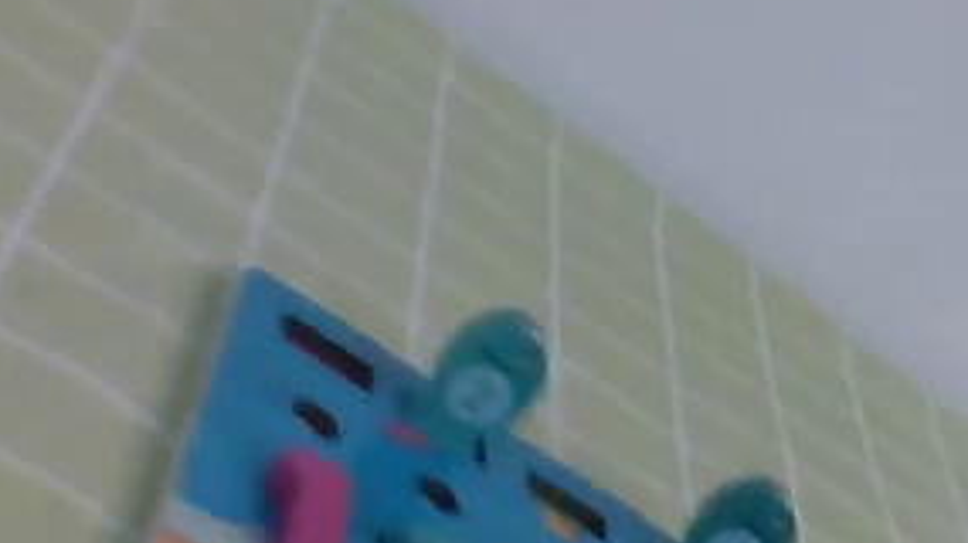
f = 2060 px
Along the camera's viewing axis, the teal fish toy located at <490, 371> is 0.48 m out.
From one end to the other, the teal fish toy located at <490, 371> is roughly 0.04 m.
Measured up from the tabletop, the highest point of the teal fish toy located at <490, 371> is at 0.04 m.
